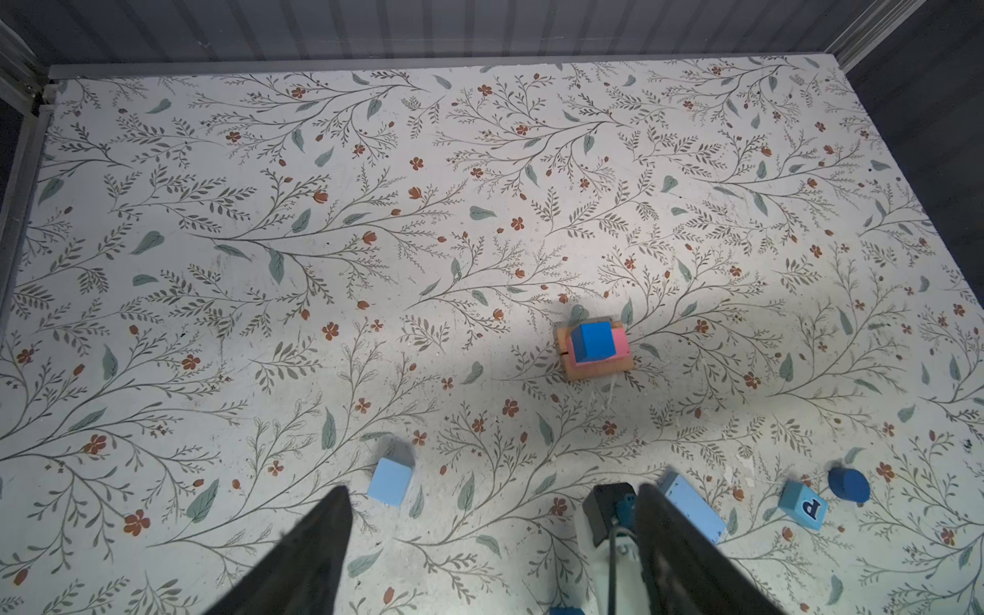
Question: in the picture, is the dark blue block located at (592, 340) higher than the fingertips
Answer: Yes.

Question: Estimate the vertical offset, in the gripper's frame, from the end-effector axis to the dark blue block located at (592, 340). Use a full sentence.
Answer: For the arm to point straight at the dark blue block located at (592, 340), its up/down shift in the gripper's own frame is 3.2 inches down.

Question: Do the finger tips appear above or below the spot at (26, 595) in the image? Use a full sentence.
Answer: The finger tips appear above the spot at (26, 595) in the image.

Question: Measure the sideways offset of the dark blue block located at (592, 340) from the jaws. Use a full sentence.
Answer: The sideways correction needed to align the end effector with the dark blue block located at (592, 340) is 3.8 inches right.

